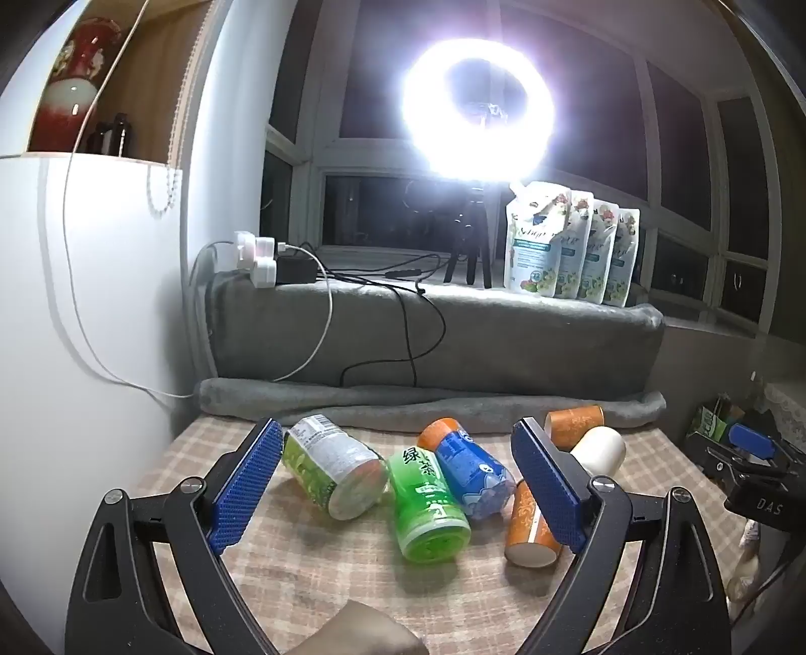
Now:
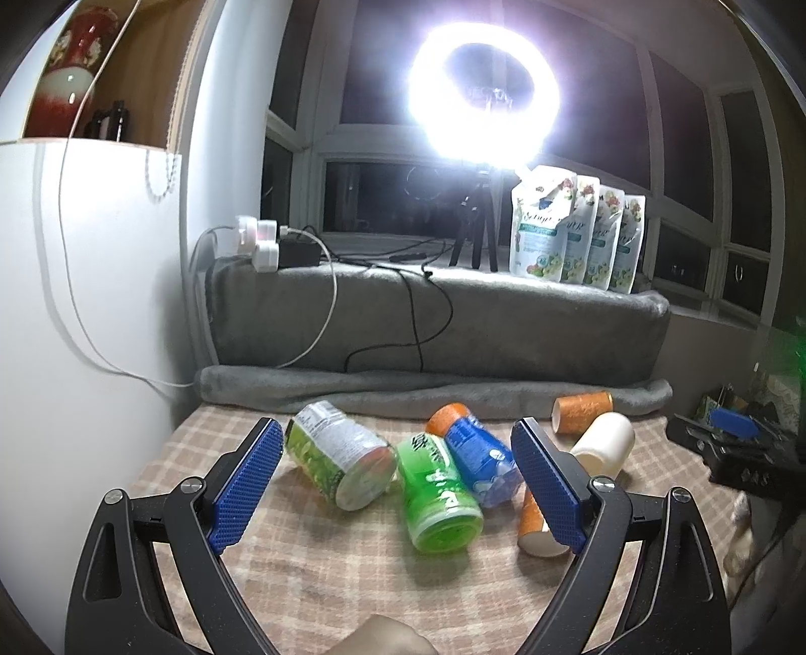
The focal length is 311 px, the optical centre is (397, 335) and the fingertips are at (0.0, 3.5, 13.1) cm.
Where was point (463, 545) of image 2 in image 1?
[450, 556]
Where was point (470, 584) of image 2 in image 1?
[457, 593]
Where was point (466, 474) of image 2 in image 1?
[455, 487]
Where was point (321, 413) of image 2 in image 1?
[316, 426]
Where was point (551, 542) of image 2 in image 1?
[539, 552]
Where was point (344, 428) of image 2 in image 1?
[337, 441]
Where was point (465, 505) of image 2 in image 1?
[452, 516]
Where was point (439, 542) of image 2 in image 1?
[427, 552]
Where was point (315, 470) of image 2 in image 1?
[309, 481]
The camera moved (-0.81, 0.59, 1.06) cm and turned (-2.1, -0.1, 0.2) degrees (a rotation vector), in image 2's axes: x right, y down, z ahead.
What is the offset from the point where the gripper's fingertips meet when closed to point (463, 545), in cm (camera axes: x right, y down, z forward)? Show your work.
Same point in image 1: (450, 556)
Lens distortion: too large to triangulate
Depth ≈ 22.8 cm
Right of the camera ≈ 5.9 cm
Down from the camera ≈ 18.9 cm
From the fingertips = (right, down, depth) - fingertips = (5.9, 18.9, 22.8) - (0.0, 3.5, 13.1) = (5.9, 15.4, 9.7) cm
If I closed now, would that point be between the fingertips? no
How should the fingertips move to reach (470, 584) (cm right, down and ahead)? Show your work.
Same point in image 1: (457, 593)
Lens distortion: too large to triangulate
Depth ≈ 19.4 cm
Right of the camera ≈ 6.1 cm
Down from the camera ≈ 21.0 cm
From the fingertips = (right, down, depth) - fingertips = (6.1, 21.0, 19.4) - (0.0, 3.5, 13.1) = (6.1, 17.5, 6.3) cm
If I closed now, would that point be between the fingertips? no
